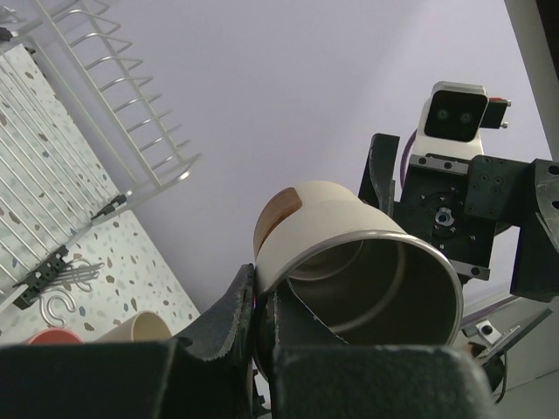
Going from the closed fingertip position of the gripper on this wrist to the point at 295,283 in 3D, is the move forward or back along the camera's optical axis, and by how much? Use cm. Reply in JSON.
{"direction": "forward", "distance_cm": 3.3}

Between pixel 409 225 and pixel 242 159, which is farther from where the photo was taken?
pixel 242 159

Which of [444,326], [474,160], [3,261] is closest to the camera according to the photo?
[444,326]

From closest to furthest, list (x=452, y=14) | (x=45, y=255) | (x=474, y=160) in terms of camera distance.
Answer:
1. (x=474, y=160)
2. (x=45, y=255)
3. (x=452, y=14)

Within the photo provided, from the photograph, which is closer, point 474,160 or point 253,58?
point 474,160

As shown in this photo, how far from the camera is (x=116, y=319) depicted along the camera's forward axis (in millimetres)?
569

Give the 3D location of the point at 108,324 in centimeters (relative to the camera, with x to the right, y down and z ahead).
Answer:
(-28.7, 18.2, 54.9)

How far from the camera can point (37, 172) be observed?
0.555 meters

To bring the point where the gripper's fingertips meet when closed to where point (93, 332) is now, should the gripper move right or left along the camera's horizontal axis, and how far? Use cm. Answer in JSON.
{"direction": "left", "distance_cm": 28.3}

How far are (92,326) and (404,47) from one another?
31.33 inches

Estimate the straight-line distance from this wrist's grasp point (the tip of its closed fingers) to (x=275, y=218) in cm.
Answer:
2.4

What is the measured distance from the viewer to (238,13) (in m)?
0.719

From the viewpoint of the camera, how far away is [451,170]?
27.3 centimetres

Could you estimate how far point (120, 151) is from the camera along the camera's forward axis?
79.0cm

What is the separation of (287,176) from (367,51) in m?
0.323

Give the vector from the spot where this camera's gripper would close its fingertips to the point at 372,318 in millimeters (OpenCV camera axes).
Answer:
(49, 26, 12)

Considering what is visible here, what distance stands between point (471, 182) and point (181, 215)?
694 mm

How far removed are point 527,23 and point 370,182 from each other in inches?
95.68

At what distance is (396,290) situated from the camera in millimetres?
158

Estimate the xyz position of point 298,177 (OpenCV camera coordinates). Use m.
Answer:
(0.031, -0.082, 0.805)

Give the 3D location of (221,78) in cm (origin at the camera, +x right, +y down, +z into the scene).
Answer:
(-14.1, -29.5, 75.2)

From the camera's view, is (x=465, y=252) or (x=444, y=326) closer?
(x=444, y=326)

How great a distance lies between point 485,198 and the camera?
258mm

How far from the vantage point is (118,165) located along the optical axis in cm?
78.7

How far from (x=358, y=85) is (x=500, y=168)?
1.800 feet

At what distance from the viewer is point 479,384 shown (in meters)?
0.031

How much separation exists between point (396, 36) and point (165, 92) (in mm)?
519
